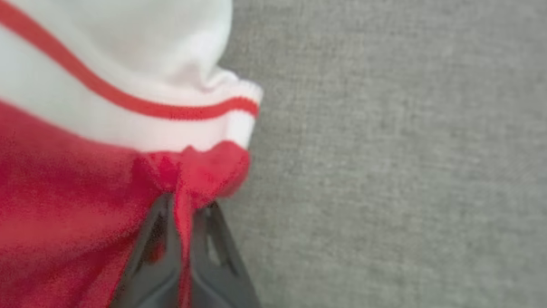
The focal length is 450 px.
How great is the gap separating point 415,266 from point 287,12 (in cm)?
8.1

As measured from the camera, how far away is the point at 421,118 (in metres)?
0.124

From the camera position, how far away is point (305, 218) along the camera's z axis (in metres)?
0.112

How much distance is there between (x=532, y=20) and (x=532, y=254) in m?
0.066

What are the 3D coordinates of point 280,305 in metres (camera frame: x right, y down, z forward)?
(0.001, 0.035, 0.104)

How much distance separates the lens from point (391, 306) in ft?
0.342

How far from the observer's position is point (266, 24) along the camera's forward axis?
13.8 centimetres

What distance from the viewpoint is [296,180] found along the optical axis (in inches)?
4.59

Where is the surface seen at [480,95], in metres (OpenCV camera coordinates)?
(0.052, -0.015, 0.126)

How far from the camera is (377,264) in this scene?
10.8 centimetres

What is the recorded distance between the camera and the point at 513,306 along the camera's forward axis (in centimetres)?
10.5

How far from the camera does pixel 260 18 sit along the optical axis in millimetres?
139

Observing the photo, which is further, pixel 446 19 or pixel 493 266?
pixel 446 19

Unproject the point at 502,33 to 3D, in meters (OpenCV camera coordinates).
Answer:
(0.061, -0.032, 0.135)

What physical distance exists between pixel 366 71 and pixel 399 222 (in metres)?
0.043

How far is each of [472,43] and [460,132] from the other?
28 mm

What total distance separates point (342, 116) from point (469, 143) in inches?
1.22

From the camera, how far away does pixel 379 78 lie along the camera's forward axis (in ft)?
0.423

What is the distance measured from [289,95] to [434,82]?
38 millimetres
